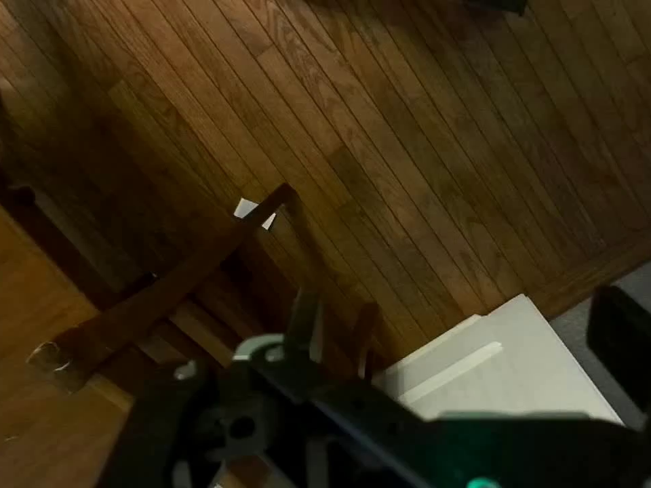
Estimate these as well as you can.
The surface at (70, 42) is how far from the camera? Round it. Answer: 1.2 m
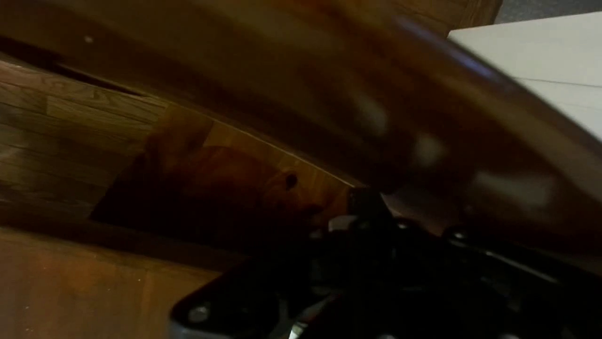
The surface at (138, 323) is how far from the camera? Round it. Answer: 0.3 m
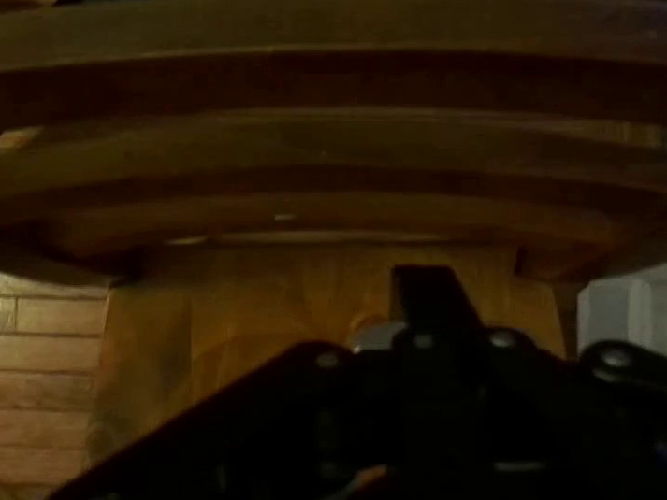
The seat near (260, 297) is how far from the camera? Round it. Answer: 0.6 m
